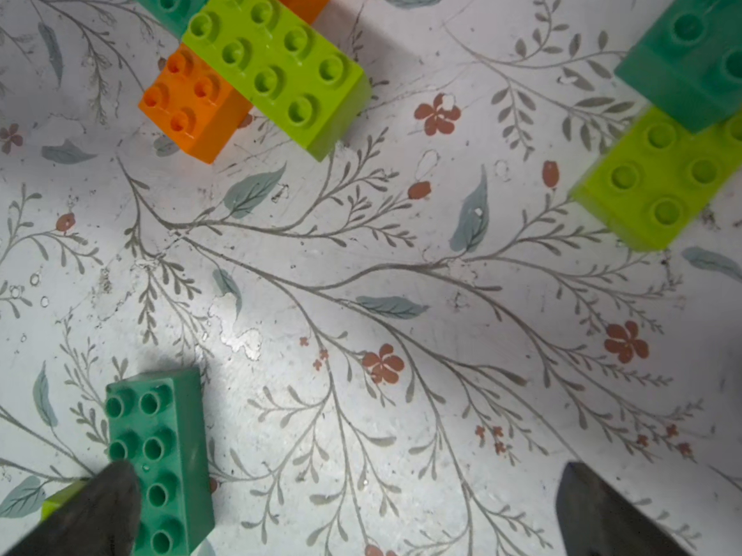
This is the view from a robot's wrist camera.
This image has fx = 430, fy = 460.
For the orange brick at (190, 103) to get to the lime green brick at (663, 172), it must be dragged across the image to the right.
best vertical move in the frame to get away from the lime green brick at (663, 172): down
